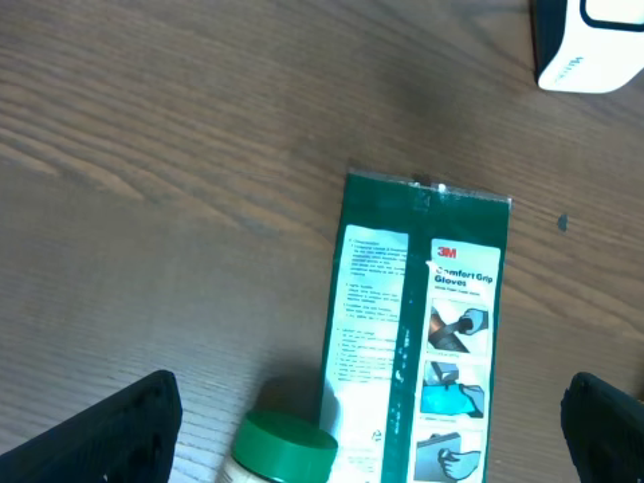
- Tell me the distance from the viewpoint to point (490, 234). A rough figure will do.
- ~35 cm
- What's the depth to point (78, 274)? A rough figure will do.
- ~33 cm
- Tell me how far into the scene point (628, 78) sits, measured from the camera. A rough figure will do.
- ~36 cm
- camera to point (330, 34) distance pls
A rough figure will do.
- ~37 cm
- Is point (507, 277) set back farther from the camera than point (140, 424)?
- yes
- How far does point (191, 59) lie from the point of view of this shot? A rough figure will do.
- ~36 cm
- distance from point (191, 59) to point (78, 274)? A rough figure will do.
- ~18 cm
